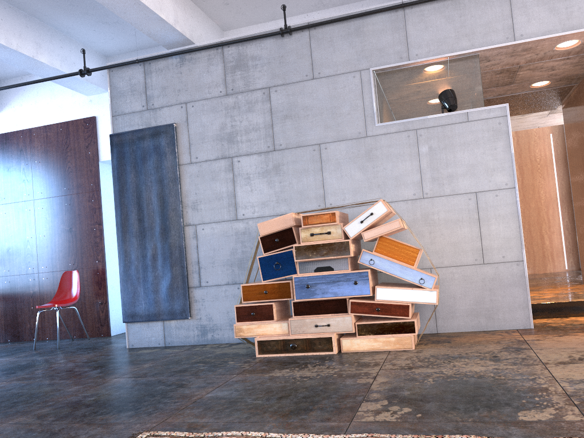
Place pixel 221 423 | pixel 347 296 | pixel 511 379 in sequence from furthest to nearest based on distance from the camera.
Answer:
1. pixel 347 296
2. pixel 511 379
3. pixel 221 423

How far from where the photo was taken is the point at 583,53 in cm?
532

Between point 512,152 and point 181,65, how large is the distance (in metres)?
3.72

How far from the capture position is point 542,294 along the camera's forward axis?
19.5 ft

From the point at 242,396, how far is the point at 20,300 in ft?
18.8

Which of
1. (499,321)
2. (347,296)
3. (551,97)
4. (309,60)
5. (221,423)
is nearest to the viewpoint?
(221,423)

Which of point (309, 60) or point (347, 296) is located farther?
point (309, 60)

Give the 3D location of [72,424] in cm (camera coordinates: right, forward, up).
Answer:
(-143, 299, -115)

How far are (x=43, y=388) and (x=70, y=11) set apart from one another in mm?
4299

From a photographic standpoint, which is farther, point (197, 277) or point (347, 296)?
point (197, 277)

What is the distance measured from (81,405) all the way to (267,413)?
4.73 feet

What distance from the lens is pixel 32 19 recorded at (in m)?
5.94

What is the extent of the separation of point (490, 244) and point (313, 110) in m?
2.25

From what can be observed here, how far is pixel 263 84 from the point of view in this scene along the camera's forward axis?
18.0ft

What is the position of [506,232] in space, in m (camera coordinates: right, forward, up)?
(1.83, 4.81, -0.02)

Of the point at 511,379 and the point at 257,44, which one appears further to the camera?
the point at 257,44

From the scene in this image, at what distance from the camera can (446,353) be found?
13.1 ft

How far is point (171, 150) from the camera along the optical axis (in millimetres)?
5726

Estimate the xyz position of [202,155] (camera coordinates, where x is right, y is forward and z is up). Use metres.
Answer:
(-1.24, 5.66, 0.84)

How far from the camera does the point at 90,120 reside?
7262 mm

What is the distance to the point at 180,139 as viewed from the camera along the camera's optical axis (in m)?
5.74

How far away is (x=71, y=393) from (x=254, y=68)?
3.65m

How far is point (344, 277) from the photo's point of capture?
4.45m
